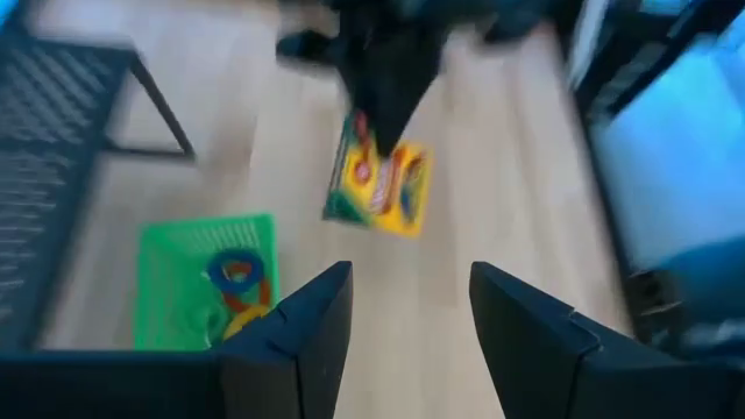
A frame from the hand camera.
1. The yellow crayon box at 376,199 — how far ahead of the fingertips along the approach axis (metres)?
0.170
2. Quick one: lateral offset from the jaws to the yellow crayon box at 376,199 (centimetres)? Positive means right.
-1.0
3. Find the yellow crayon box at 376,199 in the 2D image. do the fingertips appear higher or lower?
lower
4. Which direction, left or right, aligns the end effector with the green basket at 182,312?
left
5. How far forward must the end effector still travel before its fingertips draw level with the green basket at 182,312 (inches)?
7.4
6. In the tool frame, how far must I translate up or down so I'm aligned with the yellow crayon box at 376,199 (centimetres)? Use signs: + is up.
-3.1
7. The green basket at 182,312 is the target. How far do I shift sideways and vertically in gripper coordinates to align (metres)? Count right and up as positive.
-0.185, -0.144
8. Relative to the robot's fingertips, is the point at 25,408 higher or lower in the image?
lower
